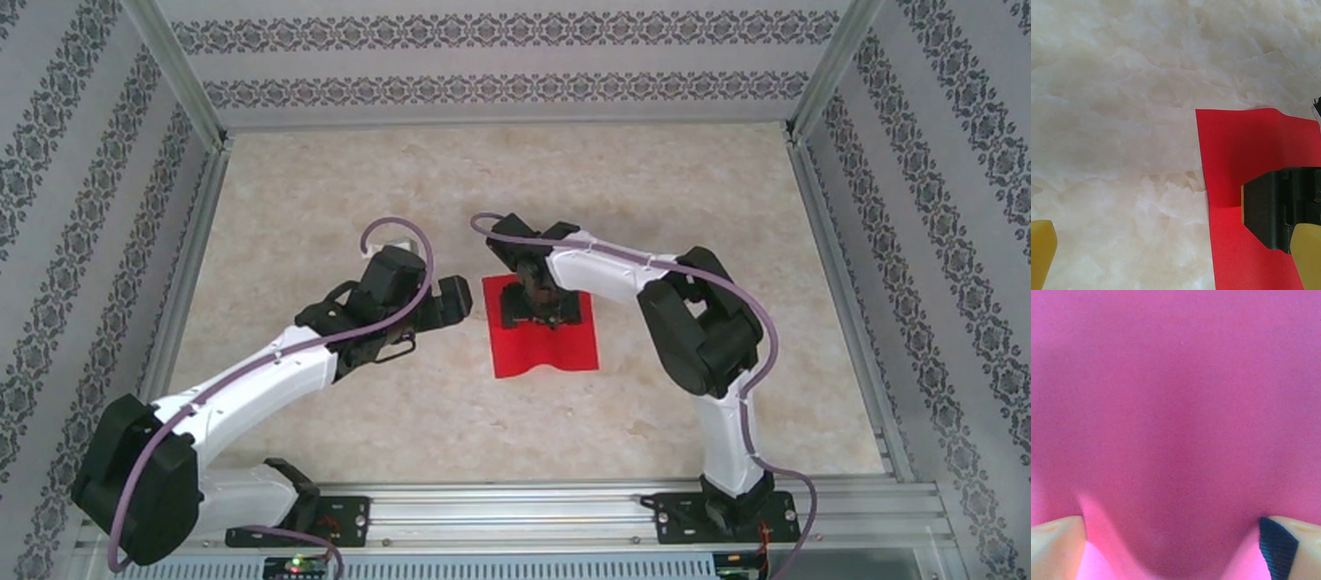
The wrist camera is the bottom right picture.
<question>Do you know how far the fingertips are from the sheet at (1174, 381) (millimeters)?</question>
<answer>From the fingertips, the distance to the sheet at (1174, 381) comes to 56 mm.</answer>
